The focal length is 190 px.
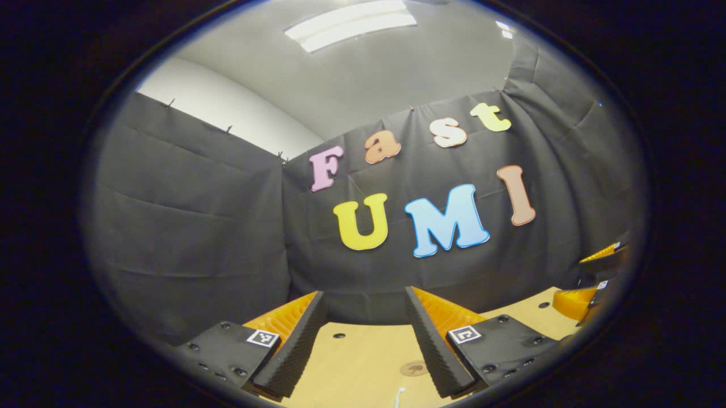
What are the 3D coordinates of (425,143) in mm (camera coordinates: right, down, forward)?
(437, -503, 1146)

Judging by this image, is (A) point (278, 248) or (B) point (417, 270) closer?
(B) point (417, 270)

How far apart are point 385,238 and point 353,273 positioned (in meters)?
0.35

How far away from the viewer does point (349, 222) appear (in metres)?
1.25

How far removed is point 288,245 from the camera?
1.52 m

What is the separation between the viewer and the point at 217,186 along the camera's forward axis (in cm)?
103.6

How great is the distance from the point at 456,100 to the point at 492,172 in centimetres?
77.6

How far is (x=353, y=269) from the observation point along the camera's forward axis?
1152 mm

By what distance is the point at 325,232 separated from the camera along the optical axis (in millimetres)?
1339

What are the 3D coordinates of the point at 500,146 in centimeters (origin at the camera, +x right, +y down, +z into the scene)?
(86.0, -42.9, 82.9)

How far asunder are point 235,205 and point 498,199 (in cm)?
176.8

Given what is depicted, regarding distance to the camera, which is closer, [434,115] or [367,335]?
[367,335]

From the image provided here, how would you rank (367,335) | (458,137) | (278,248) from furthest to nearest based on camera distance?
(278,248) → (458,137) → (367,335)

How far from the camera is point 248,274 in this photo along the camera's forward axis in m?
1.03

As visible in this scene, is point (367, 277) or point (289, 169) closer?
point (367, 277)

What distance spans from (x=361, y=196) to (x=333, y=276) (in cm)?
68.8

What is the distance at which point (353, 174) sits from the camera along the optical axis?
54.28 inches

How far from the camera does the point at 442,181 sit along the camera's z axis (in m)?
1.01

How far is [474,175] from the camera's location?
90.2 centimetres

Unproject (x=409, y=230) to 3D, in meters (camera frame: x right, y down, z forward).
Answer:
(0.278, 0.160, 1.035)

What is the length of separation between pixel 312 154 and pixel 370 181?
780 mm

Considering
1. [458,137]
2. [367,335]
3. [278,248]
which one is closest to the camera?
[367,335]

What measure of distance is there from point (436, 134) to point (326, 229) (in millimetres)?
1132
